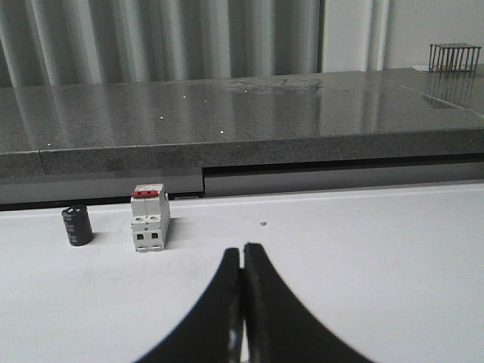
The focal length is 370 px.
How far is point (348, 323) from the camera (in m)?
0.349
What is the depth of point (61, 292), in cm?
40.4
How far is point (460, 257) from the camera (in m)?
0.432
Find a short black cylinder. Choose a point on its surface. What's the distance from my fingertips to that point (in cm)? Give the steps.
Where the fingertips would meet: at (249, 274), depth ≈ 11.7 cm
Short black cylinder: at (76, 222), depth ≈ 47.2 cm
Ahead = object depth - fingertip depth = 47.2 - 11.7 = 35.5 cm
Right of the fingertips ≈ -20.8 cm
Down from the fingertips ≈ 3.1 cm
Straight-line distance = √(ahead² + right² + down²) = √(35.5² + (-20.8)² + 3.1²) = 41.3 cm
